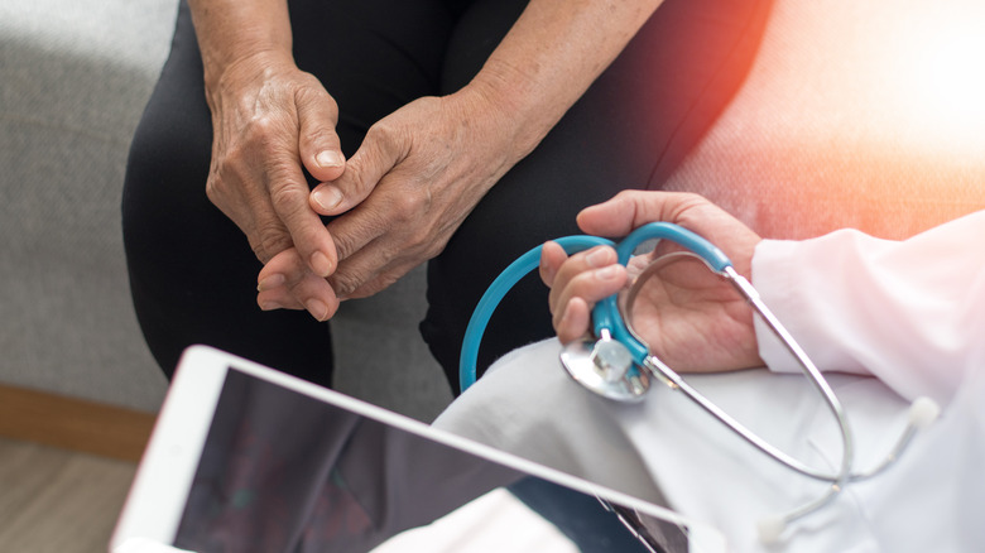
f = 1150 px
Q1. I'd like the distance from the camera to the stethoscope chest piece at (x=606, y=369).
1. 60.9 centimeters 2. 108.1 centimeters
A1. 1. 60.9 centimeters

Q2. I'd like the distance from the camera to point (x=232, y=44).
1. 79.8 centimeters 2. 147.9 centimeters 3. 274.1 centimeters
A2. 1. 79.8 centimeters

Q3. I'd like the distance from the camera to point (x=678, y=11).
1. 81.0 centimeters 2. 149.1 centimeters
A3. 1. 81.0 centimeters

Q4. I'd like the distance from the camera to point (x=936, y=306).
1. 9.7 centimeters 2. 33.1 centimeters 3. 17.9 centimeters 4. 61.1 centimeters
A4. 4. 61.1 centimeters

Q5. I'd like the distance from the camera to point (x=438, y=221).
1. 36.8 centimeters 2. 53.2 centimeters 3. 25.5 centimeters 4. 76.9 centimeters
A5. 4. 76.9 centimeters

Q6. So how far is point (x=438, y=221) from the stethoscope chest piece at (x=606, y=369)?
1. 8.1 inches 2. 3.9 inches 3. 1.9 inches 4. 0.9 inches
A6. 1. 8.1 inches

